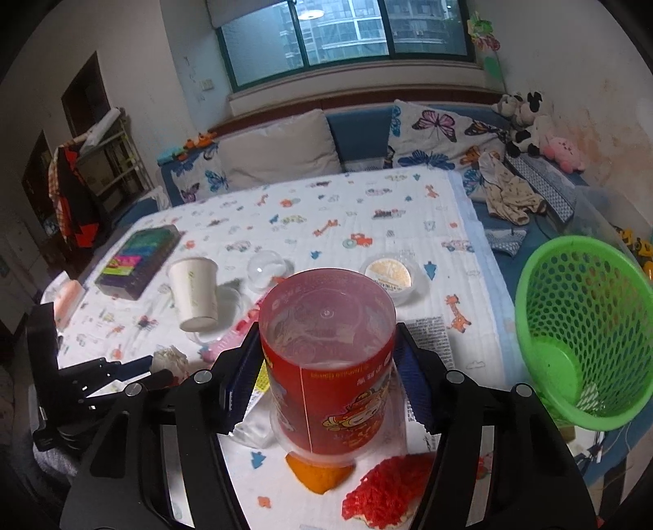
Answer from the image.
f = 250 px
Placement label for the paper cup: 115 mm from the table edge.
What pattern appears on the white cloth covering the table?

The cloth is printed with small cartoon figures, including giraffes and vehicles.

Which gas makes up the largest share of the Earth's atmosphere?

Nitrogen

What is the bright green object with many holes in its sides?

A plastic basket

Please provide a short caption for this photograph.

A robotic gripper reaches towards a red plastic tub on a cluttered table in a living room.

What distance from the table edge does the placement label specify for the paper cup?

115 mm

Which one is more in the foreground, the point at 411,129 or the point at 211,132?

The nearer to the camera, of the point at 411,129 and the point at 211,132, is the point at 411,129.

From this vantage point, how far off is the point at 408,157?

Seen from the camera, the point at 408,157 lies at a depth of 1.038 meters.

depth from camera for the red cartoon-printed tub at pixel 326,358

The image puts the red cartoon-printed tub at pixel 326,358 at a depth of 0.082 meters.

Along the viewing direction, how far away is the point at 341,306?

The distance between the lens and the point at 341,306 is 0.099 meters.

